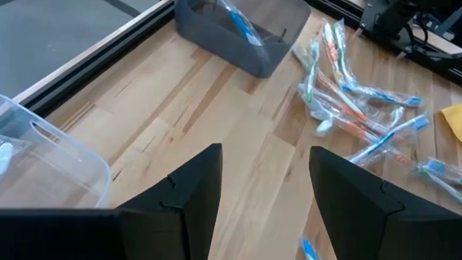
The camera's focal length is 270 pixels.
Q: If someone said the camera shows the toothbrush at column 2, row 156 on the gripper's left, would you disagree or agree?
A. agree
B. disagree
A: A
Q: Which side of the toothbrush at column 2, row 156 do I put my fingers on to slide it farther from the gripper, left or right, in the camera view?
A. left
B. right
A: B
